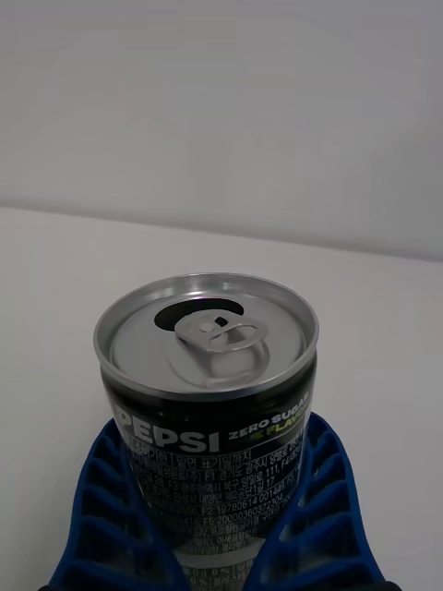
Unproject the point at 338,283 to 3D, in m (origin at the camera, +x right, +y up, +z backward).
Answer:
(0.094, 0.012, -0.290)

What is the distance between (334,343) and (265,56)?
0.196 m

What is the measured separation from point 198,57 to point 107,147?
99mm

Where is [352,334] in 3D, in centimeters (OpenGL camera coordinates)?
(9.1, -2.6, -24.9)

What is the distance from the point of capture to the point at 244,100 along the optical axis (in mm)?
258

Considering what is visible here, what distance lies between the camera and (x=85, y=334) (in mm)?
229

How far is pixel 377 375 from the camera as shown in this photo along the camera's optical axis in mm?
223

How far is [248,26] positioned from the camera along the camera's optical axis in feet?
0.752

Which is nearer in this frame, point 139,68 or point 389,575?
point 389,575

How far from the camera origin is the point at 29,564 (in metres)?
0.136

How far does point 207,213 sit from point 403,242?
0.177 metres

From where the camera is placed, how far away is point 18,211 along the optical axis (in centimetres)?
32.5

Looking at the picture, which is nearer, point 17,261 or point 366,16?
point 366,16

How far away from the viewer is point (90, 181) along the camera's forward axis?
1.028 feet

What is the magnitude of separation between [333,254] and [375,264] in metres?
0.036

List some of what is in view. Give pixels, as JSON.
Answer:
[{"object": "small dark aluminum can", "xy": [208, 407]}]

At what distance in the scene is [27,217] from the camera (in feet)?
1.046

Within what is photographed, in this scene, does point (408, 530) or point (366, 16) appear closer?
point (408, 530)
